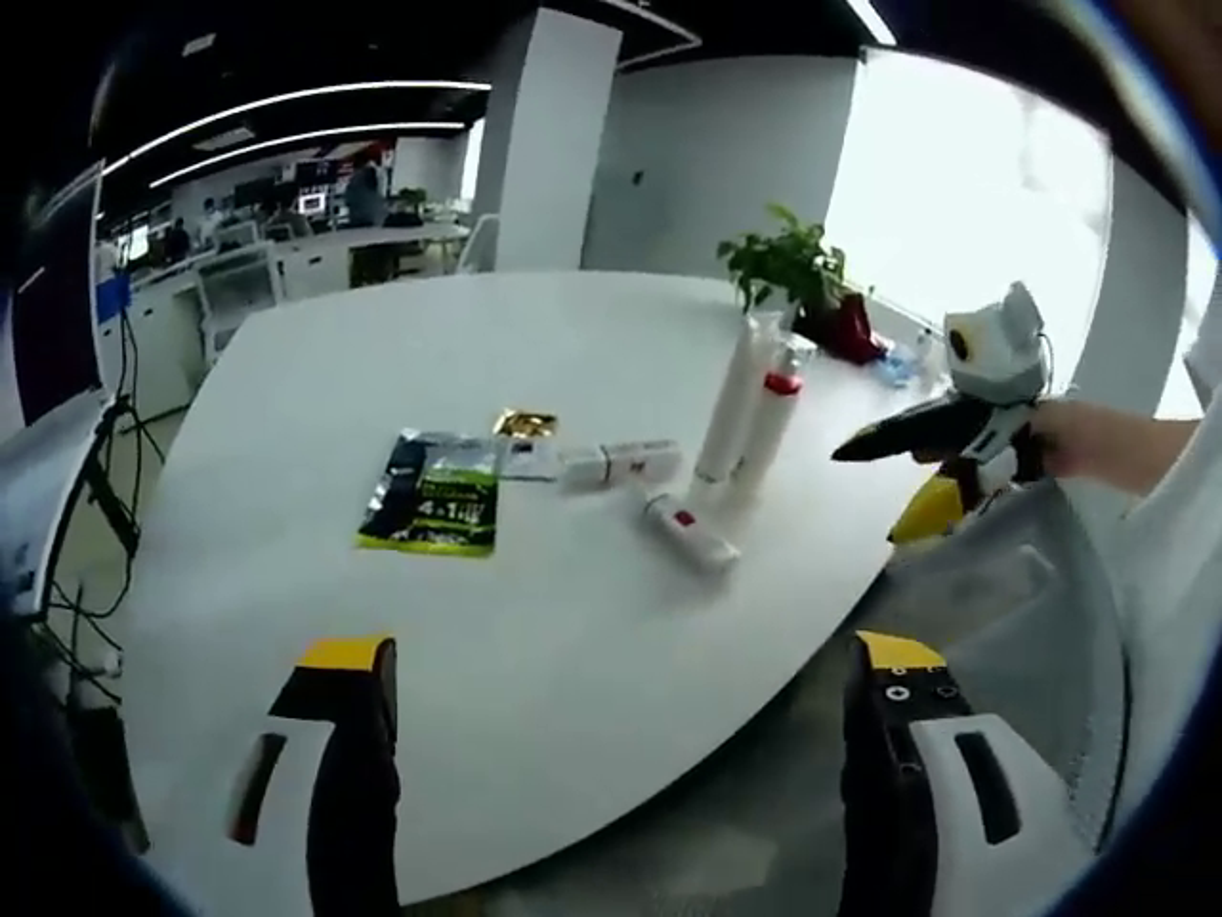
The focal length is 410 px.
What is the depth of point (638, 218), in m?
3.054
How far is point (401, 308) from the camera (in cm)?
73.9
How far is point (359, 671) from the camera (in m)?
0.073
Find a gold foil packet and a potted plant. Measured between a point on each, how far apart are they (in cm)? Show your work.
Gold foil packet: at (524, 425), depth ≈ 43.8 cm
Potted plant: at (791, 262), depth ≈ 89.5 cm
Offset across the image ≈ 72.6 cm
Depth offset = 89.5 − 43.8 = 45.7 cm
Distance = √(offset across the image² + depth offset²) = √(72.6² + 45.7²) = 85.8 cm
